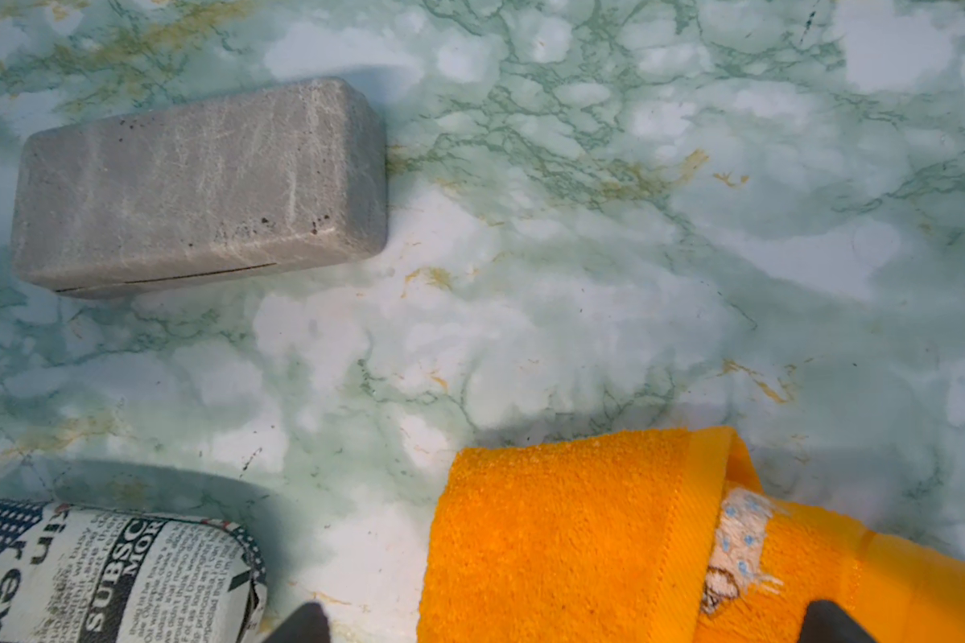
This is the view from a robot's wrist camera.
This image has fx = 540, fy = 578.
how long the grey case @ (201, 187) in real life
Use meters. Roughly 0.171 m at its longest.
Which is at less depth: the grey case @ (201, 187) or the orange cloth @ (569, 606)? The orange cloth is in front.
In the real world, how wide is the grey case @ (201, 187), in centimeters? Close to 7.2 cm.
